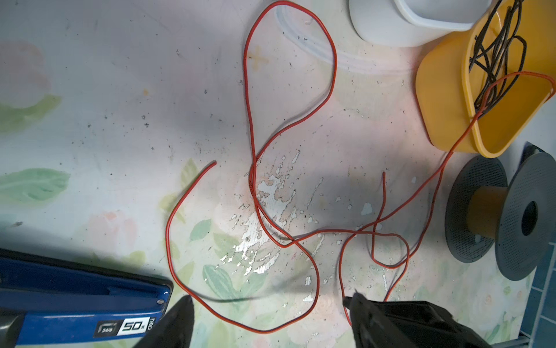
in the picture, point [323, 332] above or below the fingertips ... below
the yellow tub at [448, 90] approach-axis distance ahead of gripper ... 20.1 centimetres
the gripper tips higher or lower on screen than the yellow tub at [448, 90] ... lower
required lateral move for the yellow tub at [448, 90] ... right
